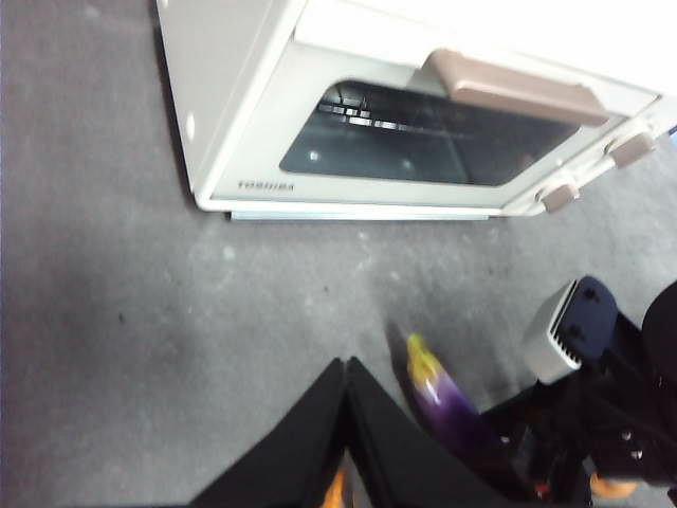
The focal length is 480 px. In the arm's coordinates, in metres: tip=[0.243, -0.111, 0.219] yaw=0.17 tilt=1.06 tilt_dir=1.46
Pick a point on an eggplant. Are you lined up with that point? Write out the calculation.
Eggplant: pixel (439, 386)
Where the gripper would land if lowered vertically: (189, 501)
Offset right in the image ≈ 0.147 m
Offset up in the image ≈ 0.074 m
Image right, in the arm's axes = (cos(yaw), sin(yaw)) = (cos(0.17), sin(0.17)) = (0.986, 0.169)
Image up, in the arm's axes = (-sin(yaw), cos(yaw)) = (-0.169, 0.986)
Move = offset right * image right + offset up * image up = 0.147 * (0.986, 0.169) + 0.074 * (-0.169, 0.986) = (0.132, 0.098) m
New position = tip + move = (0.243, -0.111) + (0.132, 0.098) = (0.375, -0.013) m
Length of the move = sqrt(0.132^2 + 0.098^2) = 0.164 m
Lined up (within 0.02 m)? 0.164 >= 0.02, so no
